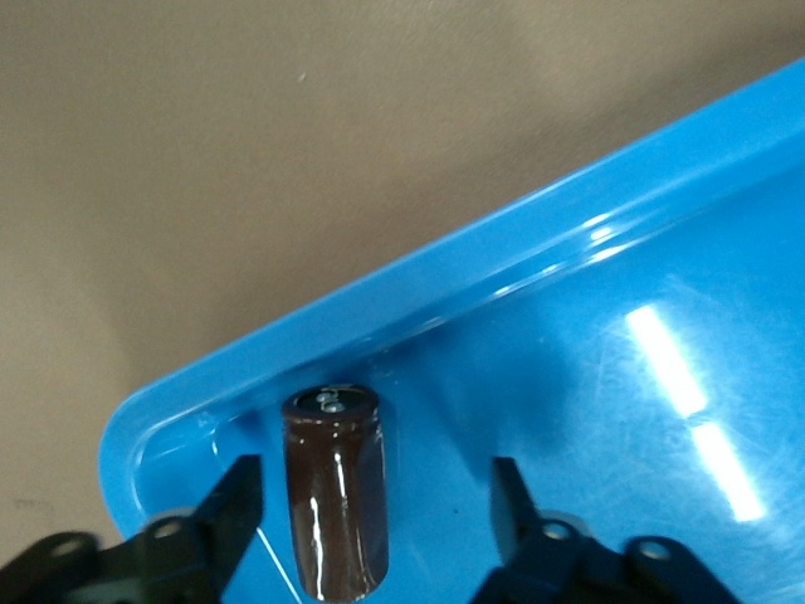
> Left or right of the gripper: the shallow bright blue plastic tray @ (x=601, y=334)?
right
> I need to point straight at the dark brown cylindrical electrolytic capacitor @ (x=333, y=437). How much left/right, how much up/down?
left by 0.01m, up by 0.03m
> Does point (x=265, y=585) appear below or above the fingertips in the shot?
below
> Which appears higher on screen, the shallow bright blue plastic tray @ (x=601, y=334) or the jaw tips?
the shallow bright blue plastic tray @ (x=601, y=334)
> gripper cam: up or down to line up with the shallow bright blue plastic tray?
up
